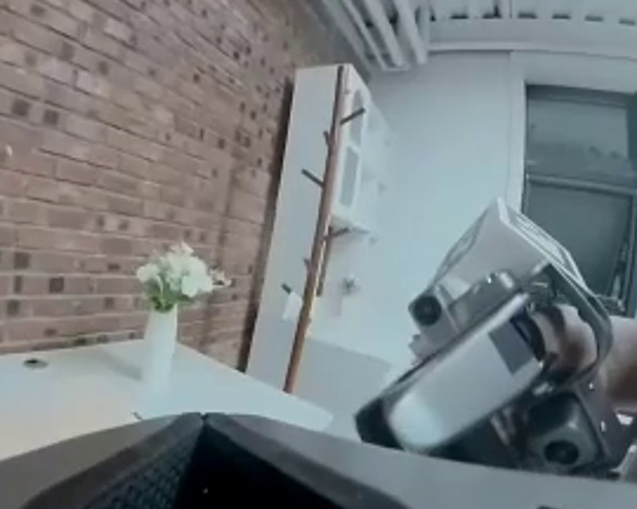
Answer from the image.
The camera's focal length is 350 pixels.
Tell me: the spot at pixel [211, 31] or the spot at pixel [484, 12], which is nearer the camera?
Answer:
The spot at pixel [211, 31].
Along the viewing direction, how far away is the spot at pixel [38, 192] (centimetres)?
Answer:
I'd say 64.0 centimetres.
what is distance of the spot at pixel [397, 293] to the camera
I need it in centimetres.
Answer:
Maybe 232.8 centimetres.
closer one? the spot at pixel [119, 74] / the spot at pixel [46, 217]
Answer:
Going with the spot at pixel [46, 217].
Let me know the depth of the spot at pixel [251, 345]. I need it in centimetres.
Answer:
That's 166.9 centimetres.
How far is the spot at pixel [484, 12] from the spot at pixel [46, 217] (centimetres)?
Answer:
298.9 centimetres or so.
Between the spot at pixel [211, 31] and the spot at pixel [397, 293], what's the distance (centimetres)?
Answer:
That's roughly 182.1 centimetres.
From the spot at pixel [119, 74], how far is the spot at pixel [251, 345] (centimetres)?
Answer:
roughly 130.3 centimetres
